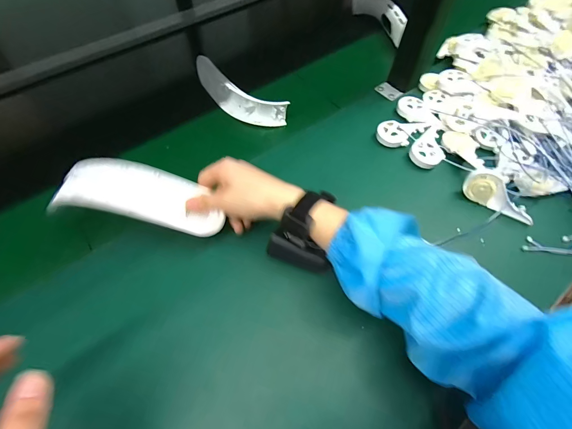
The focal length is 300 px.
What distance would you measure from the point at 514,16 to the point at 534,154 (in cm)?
36.7

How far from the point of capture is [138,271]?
36.8cm

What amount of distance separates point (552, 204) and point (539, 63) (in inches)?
10.89

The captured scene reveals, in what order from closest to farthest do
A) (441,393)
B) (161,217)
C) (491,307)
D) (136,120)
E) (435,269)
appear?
(491,307)
(435,269)
(441,393)
(161,217)
(136,120)

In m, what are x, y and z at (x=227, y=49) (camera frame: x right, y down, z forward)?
(-0.262, -0.736, 1.356)

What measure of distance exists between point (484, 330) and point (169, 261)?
32.1 cm

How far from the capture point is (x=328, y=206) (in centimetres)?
29.9

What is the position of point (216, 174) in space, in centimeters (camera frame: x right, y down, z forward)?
(-8.0, -4.6, 35.0)

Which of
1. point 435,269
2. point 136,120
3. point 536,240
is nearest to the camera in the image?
point 435,269

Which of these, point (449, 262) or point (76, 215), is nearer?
point (449, 262)

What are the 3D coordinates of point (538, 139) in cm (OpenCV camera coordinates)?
(37.2, -11.1, 45.0)

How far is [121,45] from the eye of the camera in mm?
642

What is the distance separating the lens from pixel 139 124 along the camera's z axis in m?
1.143

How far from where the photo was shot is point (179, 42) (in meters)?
1.068

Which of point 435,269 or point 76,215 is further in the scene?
point 76,215

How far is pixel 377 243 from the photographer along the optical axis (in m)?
0.261

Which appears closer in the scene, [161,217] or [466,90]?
[161,217]

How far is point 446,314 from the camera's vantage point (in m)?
0.236

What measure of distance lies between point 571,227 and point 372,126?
0.981 feet

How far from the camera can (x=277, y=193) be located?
0.325 m

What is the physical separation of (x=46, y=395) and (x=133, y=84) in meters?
1.092

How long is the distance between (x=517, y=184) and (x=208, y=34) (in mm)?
1287

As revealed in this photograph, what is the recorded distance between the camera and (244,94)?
1.594 ft
